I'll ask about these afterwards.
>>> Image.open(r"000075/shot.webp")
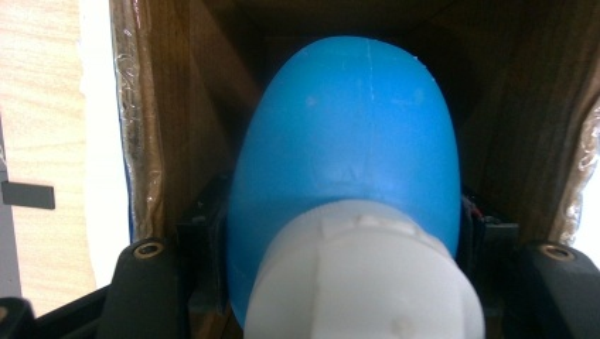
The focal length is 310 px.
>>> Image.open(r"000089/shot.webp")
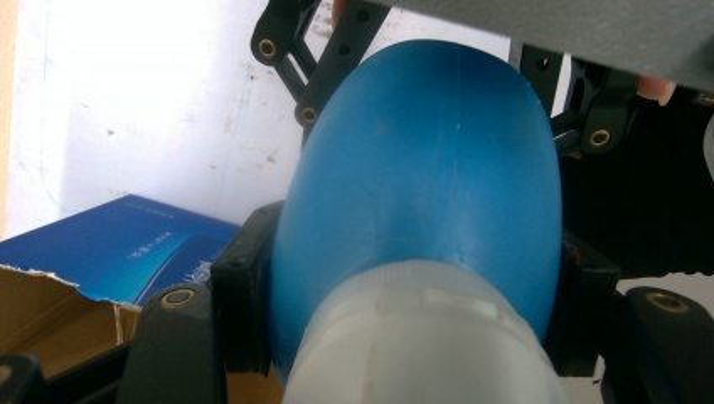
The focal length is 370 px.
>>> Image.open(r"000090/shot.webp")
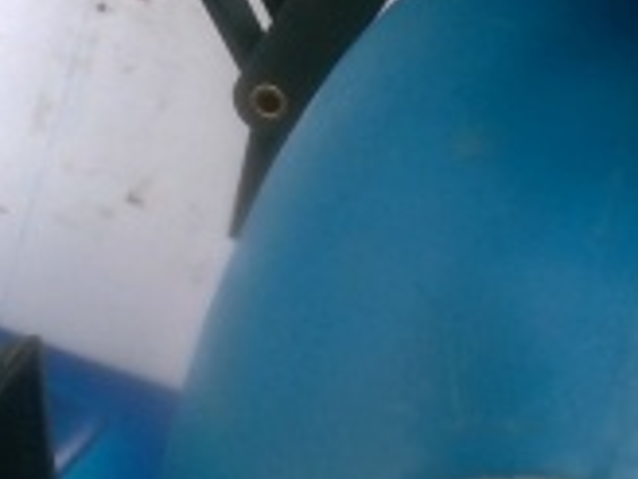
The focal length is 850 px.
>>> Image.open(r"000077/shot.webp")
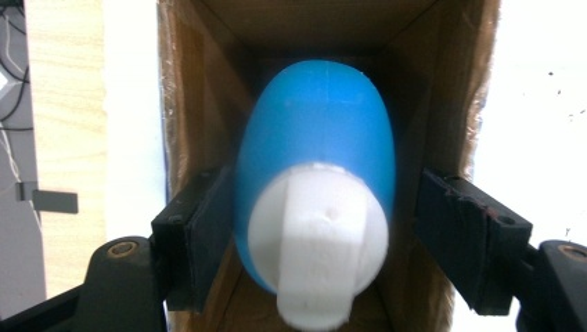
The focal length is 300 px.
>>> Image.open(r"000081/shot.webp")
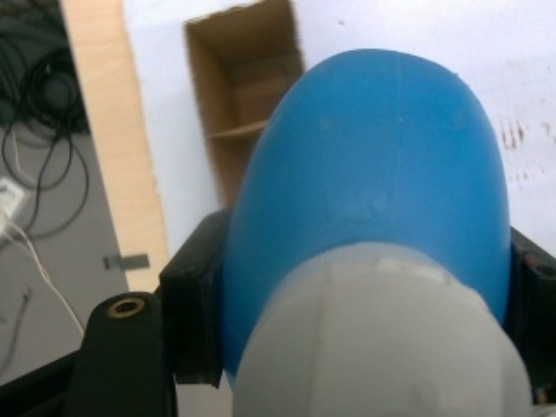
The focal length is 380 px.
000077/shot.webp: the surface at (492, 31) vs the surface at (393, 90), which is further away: The surface at (393, 90).
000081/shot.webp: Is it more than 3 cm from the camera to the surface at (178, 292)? Yes.
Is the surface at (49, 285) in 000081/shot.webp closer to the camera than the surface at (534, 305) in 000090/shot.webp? No.
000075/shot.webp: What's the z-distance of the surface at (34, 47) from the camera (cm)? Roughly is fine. 24 cm.
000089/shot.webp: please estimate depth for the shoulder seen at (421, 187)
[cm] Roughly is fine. 7 cm.
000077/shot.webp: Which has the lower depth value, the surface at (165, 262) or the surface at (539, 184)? The surface at (165, 262).
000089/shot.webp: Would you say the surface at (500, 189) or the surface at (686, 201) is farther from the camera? The surface at (686, 201).
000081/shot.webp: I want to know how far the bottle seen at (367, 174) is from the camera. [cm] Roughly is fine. 7 cm.
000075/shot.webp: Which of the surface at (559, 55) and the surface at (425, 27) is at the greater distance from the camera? The surface at (425, 27).
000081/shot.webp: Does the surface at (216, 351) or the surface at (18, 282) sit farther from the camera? The surface at (18, 282).
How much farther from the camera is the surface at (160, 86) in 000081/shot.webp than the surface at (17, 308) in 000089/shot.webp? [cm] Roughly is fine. 25 cm.
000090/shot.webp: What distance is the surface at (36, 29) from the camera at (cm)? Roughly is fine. 35 cm.
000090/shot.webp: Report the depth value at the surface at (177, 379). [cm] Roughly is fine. 37 cm.
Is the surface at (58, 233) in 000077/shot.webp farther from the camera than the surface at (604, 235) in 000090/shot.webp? Yes.
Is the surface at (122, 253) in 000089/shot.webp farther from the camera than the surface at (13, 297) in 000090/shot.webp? No.
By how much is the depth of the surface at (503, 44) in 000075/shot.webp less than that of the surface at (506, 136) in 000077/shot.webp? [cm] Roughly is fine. 16 cm.
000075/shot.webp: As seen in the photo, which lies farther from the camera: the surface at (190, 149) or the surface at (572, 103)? The surface at (190, 149).
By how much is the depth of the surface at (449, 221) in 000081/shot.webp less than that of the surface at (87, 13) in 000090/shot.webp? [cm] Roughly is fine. 27 cm.
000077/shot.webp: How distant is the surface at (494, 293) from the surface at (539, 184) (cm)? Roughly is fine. 25 cm.
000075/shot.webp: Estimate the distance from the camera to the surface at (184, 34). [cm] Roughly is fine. 8 cm.
